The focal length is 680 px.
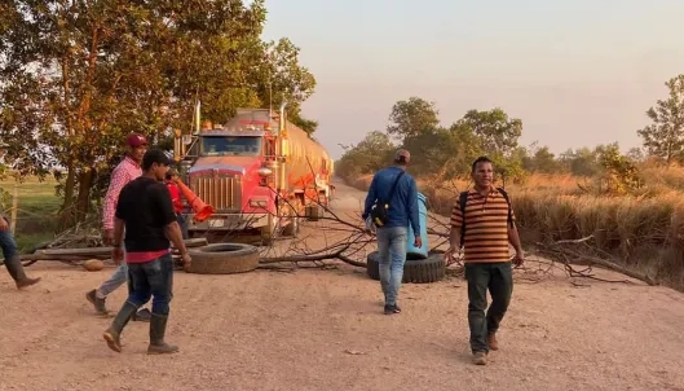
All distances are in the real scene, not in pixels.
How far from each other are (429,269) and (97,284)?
4992mm

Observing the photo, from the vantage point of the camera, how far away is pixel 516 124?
5012 centimetres

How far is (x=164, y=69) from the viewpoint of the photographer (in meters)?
17.2

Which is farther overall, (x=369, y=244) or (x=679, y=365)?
(x=369, y=244)

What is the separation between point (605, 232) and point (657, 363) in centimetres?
866

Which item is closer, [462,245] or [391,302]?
[462,245]

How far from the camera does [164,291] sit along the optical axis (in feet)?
20.5

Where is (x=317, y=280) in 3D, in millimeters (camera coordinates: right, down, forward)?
(-385, 1352, 10795)

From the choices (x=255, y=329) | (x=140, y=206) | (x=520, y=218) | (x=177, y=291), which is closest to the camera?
(x=140, y=206)

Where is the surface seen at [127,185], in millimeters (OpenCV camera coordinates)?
(-1945, -87, 6219)

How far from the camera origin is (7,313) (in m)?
8.06

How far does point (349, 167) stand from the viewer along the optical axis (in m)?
72.6

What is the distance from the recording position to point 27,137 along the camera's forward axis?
53.9ft

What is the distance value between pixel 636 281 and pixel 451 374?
7.03 m

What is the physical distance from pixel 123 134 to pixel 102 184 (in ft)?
8.17

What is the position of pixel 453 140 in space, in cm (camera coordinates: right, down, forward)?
(827, -407, 4978)

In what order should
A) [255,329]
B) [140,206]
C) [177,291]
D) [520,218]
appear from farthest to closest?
[520,218] > [177,291] > [255,329] > [140,206]

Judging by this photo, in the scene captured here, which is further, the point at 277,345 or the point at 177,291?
the point at 177,291

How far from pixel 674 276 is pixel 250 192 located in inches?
345

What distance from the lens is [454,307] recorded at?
873 centimetres

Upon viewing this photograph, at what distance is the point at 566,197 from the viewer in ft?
55.8

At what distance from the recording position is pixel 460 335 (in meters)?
7.21

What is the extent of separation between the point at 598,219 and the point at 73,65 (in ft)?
41.4
